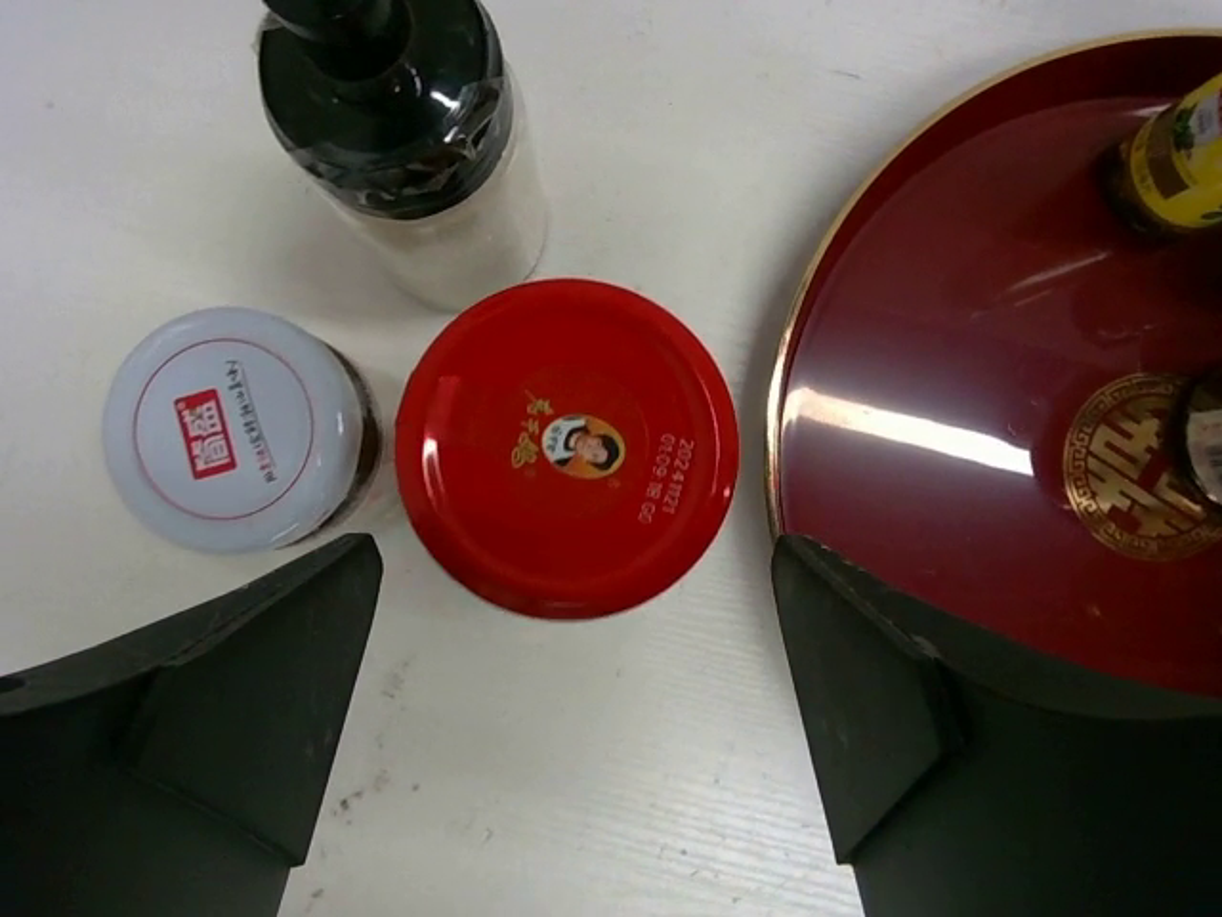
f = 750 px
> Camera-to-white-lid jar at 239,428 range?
17.8 cm
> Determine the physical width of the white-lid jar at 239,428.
6.4 cm
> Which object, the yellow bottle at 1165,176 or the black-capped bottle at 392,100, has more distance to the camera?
the yellow bottle
